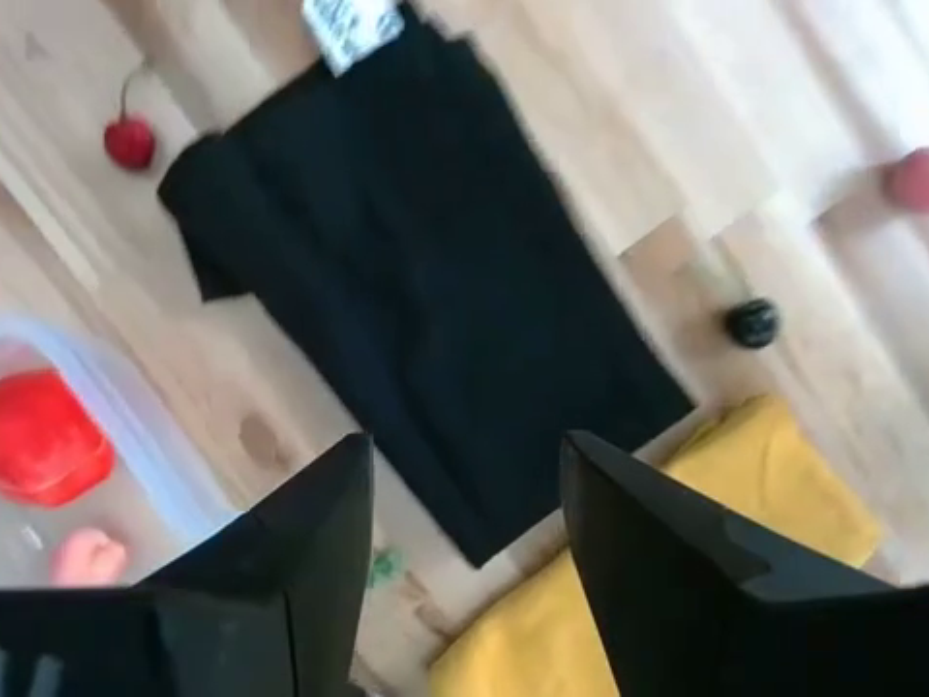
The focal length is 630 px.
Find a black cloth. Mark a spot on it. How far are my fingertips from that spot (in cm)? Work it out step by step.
Where the fingertips would meet: at (476, 458), depth ≈ 10.9 cm
Black cloth: at (368, 210), depth ≈ 29.1 cm
Forward = object depth − fingertip depth = 29.1 − 10.9 = 18.2 cm
Right of the fingertips ≈ -3.2 cm
Down from the fingertips ≈ -8.4 cm
Total distance = √(forward² + right² + down²) = √(18.2² + (-3.2)² + (-8.4)²) = 20.3 cm
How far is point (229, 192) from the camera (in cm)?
27.1
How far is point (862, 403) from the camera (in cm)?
32.7
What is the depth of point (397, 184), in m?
0.291
